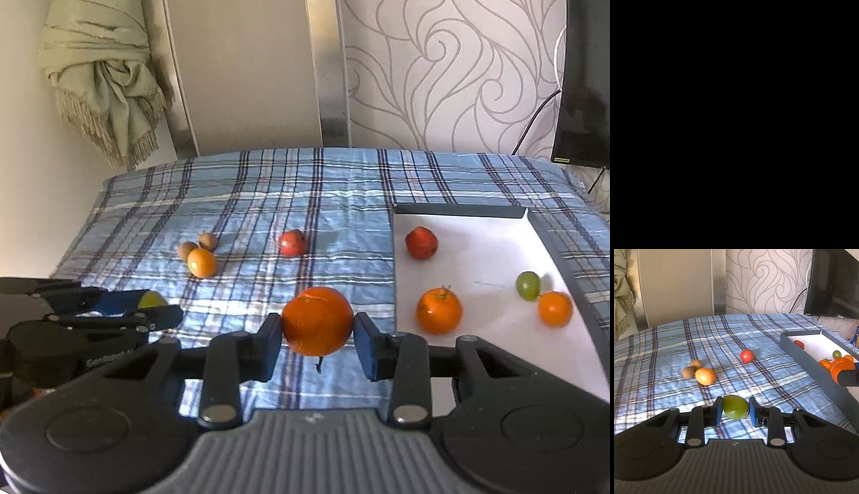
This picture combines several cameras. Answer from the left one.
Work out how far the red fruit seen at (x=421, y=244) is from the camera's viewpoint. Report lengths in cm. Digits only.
31.9
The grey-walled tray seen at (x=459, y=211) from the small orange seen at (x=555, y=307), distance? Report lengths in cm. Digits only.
16.3
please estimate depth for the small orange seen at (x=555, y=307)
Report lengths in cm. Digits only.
21.8
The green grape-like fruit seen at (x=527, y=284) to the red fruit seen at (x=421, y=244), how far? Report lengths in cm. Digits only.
11.9
